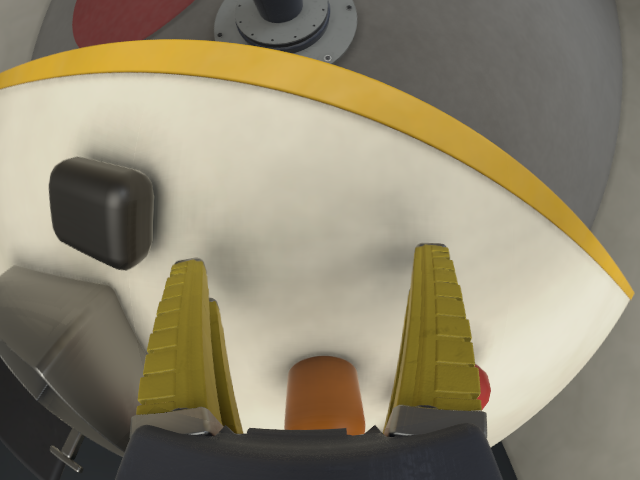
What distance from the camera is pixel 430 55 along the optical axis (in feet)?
2.372

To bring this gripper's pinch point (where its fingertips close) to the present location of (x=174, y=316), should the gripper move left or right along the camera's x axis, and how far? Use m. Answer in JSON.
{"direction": "left", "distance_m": 0.053}

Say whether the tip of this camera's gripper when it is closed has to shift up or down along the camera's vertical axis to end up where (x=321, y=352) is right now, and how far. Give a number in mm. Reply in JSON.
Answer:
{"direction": "down", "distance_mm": 79}

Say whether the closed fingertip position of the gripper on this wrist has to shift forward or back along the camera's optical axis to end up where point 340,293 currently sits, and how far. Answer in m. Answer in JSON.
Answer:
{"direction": "forward", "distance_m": 0.038}

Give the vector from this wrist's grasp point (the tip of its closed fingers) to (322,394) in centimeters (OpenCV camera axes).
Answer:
(0.8, 9.8, 2.5)

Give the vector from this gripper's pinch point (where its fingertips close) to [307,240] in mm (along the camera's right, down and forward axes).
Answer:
(-2, -25, 20)

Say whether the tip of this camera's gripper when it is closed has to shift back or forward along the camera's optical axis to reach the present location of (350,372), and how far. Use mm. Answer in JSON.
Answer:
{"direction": "forward", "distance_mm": 55}

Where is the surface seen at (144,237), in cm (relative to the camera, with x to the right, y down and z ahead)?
(-11.7, -0.2, 13.5)

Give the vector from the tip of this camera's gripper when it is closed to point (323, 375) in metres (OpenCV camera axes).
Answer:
(0.009, 0.090, 0.042)

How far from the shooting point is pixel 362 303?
18.8cm

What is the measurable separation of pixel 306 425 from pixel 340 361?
71 millimetres

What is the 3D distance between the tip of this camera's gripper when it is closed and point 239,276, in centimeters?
6.2

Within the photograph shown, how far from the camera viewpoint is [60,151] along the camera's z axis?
122 millimetres

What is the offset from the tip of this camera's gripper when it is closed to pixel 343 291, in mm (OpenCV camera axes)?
(24, 14, 38)

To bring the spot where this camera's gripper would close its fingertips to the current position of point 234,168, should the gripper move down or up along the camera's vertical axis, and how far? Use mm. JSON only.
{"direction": "up", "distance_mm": 70}

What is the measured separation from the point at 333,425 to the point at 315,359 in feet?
0.221

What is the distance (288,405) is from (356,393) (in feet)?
0.194

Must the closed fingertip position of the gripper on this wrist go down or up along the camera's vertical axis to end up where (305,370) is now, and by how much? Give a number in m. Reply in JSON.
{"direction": "down", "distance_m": 0.090}

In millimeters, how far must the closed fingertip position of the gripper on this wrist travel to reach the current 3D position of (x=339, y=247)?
36

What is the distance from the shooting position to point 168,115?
0.411 feet
